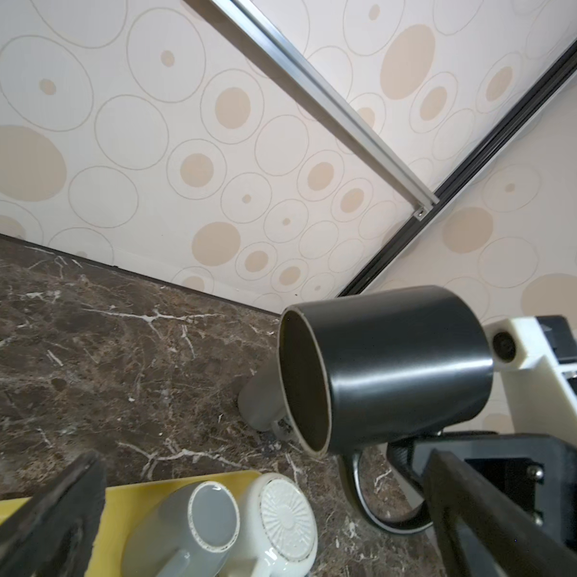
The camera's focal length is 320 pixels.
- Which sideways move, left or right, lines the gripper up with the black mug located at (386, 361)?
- right
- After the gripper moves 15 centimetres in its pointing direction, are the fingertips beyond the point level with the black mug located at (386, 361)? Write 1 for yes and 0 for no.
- 1
